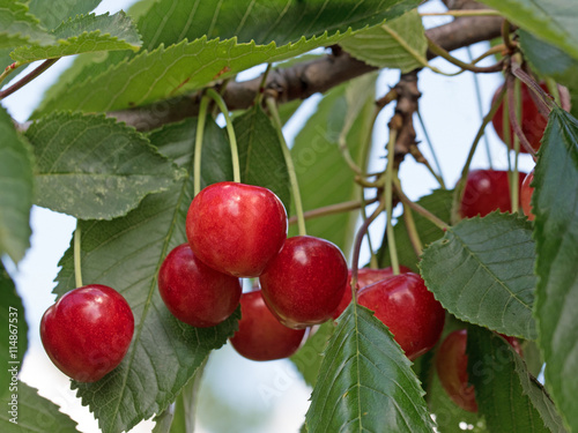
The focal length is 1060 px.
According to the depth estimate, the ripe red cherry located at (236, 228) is 20.5 centimeters from the camera.
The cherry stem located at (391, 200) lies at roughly 24.6 centimeters from the camera.
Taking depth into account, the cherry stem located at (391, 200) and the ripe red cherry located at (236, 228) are 5.3 centimeters apart.
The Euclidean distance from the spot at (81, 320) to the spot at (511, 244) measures 8.6 centimeters.
